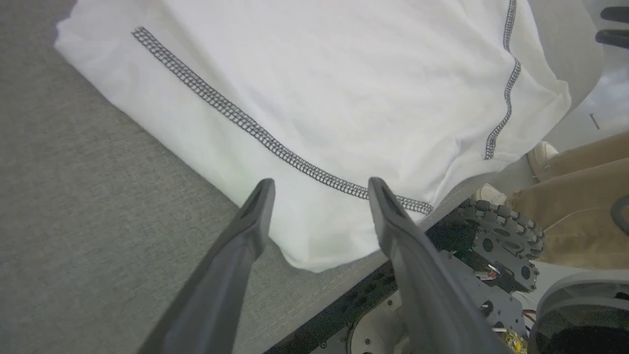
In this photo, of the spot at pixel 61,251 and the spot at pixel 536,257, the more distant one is the spot at pixel 536,257.
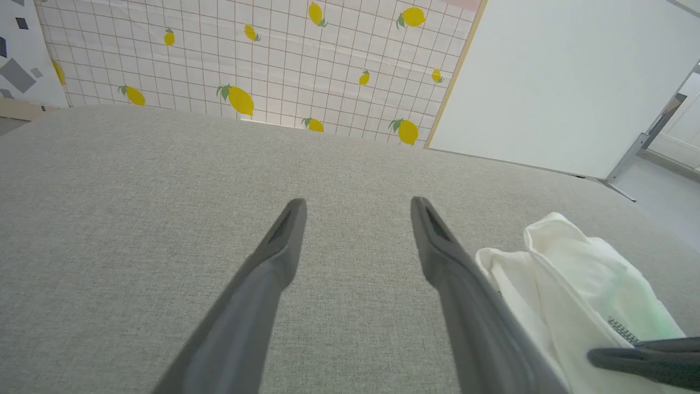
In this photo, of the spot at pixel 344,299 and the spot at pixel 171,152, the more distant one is the spot at pixel 171,152.
